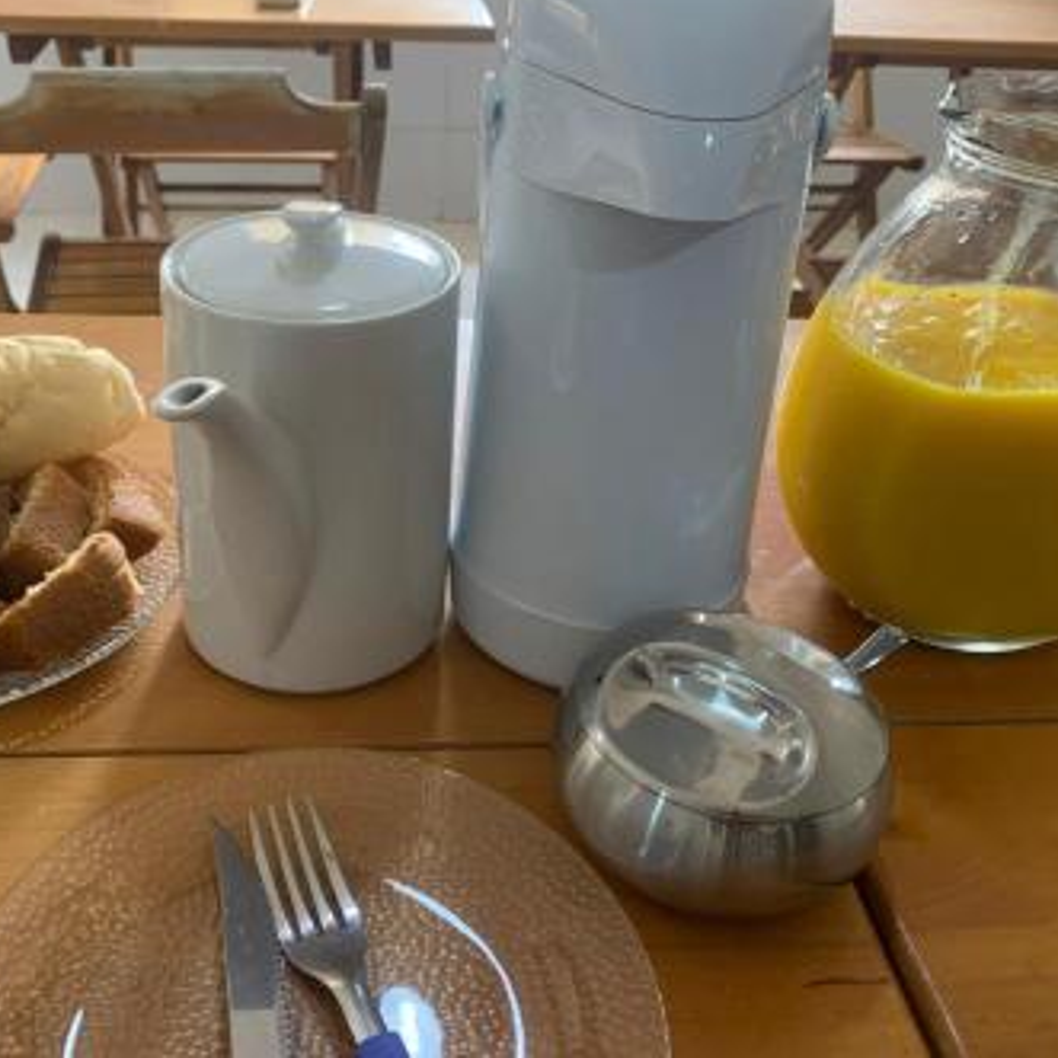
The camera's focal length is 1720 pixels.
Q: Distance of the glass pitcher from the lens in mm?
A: 696 millimetres
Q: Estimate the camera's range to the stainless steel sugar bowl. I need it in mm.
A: 606 millimetres
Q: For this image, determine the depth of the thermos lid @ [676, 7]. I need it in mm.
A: 595 millimetres
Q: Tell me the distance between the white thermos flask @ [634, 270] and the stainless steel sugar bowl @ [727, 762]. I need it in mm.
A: 183 millimetres
